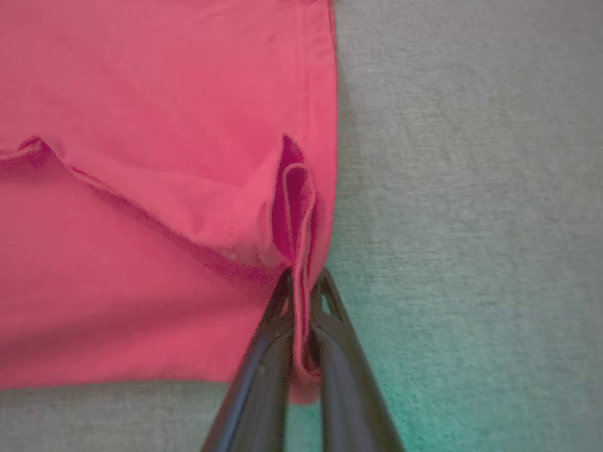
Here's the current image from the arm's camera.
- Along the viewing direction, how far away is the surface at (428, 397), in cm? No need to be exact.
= 10
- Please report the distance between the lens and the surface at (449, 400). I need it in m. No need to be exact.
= 0.10
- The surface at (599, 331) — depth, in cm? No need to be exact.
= 11
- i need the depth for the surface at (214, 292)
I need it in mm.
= 102
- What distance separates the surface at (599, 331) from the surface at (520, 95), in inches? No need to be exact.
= 4
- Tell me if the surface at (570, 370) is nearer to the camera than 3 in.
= no
